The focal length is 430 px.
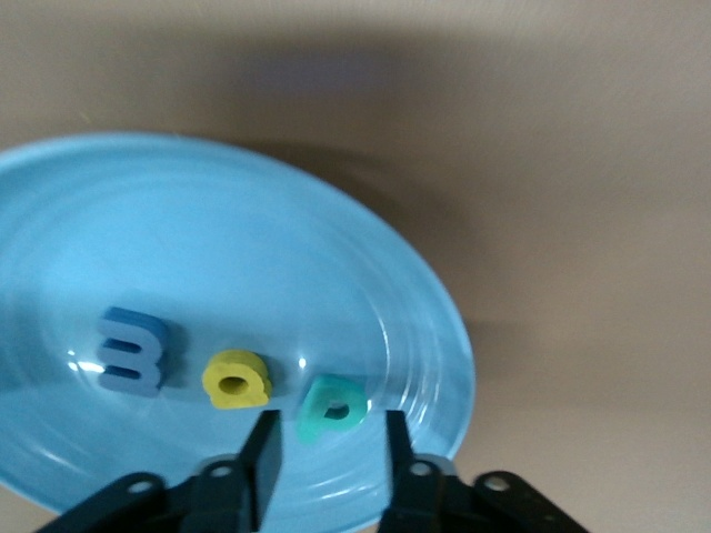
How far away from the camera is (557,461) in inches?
8.55

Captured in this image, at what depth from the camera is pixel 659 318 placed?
17.1 cm

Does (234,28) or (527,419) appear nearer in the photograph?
(234,28)

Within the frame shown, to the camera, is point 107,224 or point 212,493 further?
point 107,224

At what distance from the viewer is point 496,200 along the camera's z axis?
14.4cm

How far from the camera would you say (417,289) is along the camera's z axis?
141 mm

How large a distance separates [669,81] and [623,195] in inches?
1.40

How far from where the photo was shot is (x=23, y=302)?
0.503 feet

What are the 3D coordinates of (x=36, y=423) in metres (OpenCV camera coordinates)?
(-0.136, 0.064, 0.179)

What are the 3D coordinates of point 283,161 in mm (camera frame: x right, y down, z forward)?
(-24, -35, 136)

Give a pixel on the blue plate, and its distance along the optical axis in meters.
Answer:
[222, 244], 0.146 meters

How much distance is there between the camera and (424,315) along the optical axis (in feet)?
0.487

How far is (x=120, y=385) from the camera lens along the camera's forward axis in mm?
170

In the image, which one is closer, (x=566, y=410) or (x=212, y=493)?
(x=212, y=493)

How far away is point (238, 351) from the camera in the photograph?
0.170 metres

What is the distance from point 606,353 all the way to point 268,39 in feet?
0.572

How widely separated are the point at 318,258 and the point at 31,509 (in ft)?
0.734

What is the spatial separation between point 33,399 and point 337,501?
13.8 cm
